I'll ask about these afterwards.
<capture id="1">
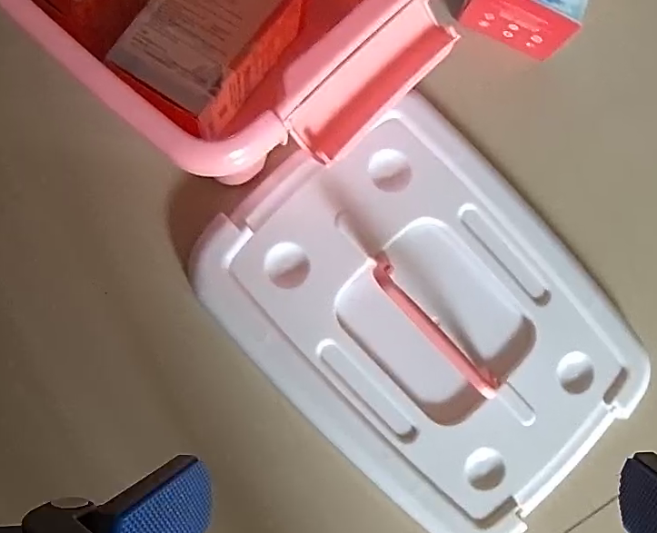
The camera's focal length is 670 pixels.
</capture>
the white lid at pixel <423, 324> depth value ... 41 cm
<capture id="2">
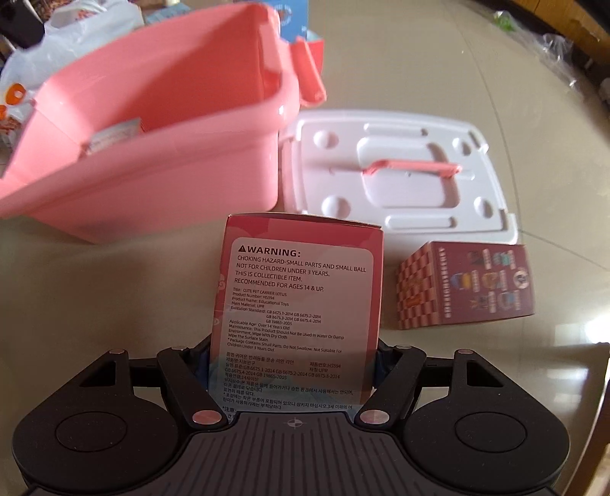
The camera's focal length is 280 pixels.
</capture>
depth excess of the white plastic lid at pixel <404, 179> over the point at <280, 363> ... 18 cm
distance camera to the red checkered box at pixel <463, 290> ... 18 cm
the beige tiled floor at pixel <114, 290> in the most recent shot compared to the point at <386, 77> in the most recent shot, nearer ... The beige tiled floor at pixel <114, 290> in the most recent shot
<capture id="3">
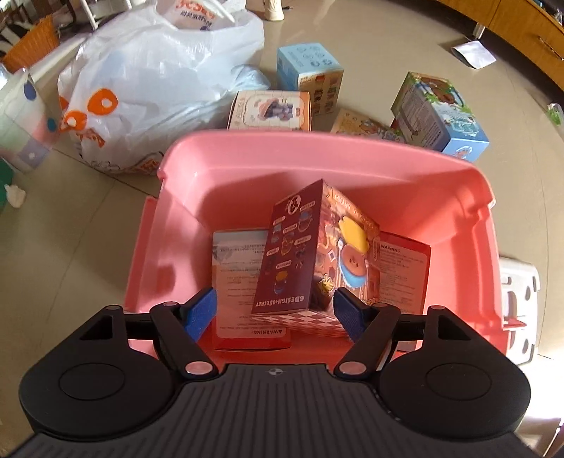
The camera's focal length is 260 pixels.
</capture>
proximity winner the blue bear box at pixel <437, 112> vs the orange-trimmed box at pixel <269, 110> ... The blue bear box
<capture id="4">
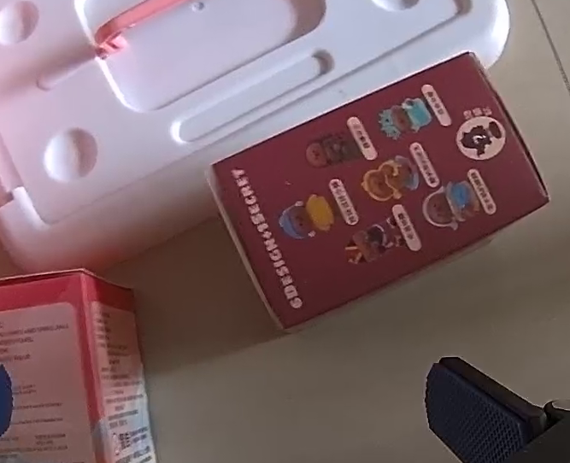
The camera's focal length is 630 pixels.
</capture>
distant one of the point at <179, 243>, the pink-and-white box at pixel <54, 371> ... The point at <179, 243>
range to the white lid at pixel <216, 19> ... 30 cm
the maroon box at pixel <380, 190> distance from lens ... 21 cm
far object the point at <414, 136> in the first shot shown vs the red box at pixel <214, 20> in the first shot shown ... The point at <414, 136> in the first shot shown
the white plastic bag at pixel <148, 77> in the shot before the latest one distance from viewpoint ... 22 cm
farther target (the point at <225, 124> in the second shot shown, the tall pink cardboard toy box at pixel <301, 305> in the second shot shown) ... The point at <225, 124> in the second shot shown
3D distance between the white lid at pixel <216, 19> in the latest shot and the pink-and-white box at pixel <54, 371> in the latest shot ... 18 cm
